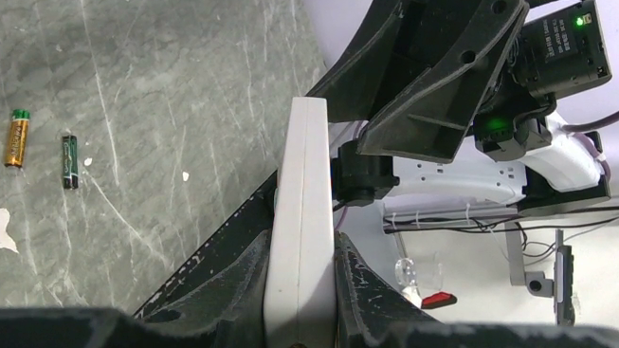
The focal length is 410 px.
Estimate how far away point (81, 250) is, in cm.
33.0
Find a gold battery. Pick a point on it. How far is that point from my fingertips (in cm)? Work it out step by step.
Where the fingertips would meet: at (307, 239), depth ≈ 14.9 cm
Gold battery: at (19, 126), depth ≈ 29.4 cm
Forward = object depth − fingertip depth = 29.4 − 14.9 = 14.5 cm
Right of the fingertips ≈ -21.5 cm
Down from the fingertips ≈ -6.4 cm
Distance = √(forward² + right² + down²) = √(14.5² + (-21.5)² + (-6.4)²) = 26.7 cm
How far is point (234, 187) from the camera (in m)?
0.50
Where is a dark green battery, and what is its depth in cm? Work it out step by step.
Pixel: (69, 140)
Edge pixels: (69, 135), (70, 189)
Size in pixels = √((70 − 69)² + (189 − 135)²) = 54 px
True size ≈ 4.4 cm
Depth = focal length × true size / size in pixels = 410 × 4.4 / 54 = 33.4 cm
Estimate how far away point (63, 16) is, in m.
0.34
